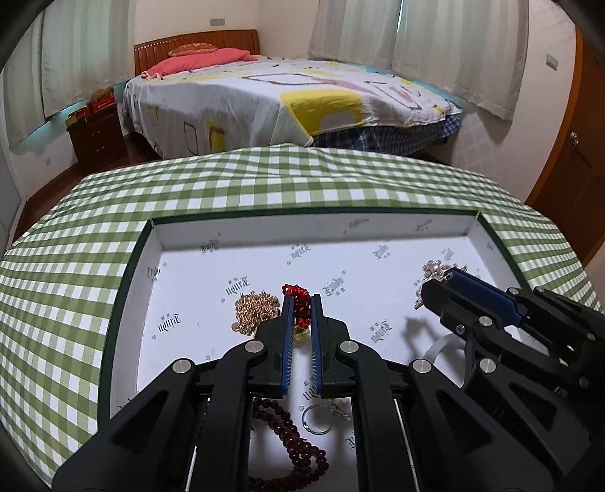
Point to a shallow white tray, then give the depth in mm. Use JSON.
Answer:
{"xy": [181, 235], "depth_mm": 176}

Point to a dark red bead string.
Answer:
[298, 443]

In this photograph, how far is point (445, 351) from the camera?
13.5 centimetres

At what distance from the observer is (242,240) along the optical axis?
0.620 ft

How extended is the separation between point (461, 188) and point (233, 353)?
0.446 m

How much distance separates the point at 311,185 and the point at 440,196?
0.171 meters

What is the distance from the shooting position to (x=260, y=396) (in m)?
0.066

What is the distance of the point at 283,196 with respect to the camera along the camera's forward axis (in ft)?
0.770

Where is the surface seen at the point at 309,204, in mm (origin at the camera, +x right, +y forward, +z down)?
(7, 230, -39)

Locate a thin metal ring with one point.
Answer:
(317, 418)

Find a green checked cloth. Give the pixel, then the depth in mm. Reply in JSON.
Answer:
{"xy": [113, 211], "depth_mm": 210}

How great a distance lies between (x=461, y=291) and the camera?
4.41 inches

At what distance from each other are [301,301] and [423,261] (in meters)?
0.135

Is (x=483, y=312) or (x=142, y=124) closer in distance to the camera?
(x=483, y=312)

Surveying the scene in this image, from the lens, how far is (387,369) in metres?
0.064

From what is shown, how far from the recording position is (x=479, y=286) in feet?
0.334

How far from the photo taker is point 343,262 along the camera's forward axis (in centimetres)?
18.8

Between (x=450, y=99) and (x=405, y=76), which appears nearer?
(x=450, y=99)

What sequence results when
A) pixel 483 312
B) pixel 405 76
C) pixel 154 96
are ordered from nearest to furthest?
pixel 483 312, pixel 154 96, pixel 405 76

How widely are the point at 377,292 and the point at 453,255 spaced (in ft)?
0.346

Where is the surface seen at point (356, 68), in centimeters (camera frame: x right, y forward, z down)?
(37.4, 125.4, -122.7)
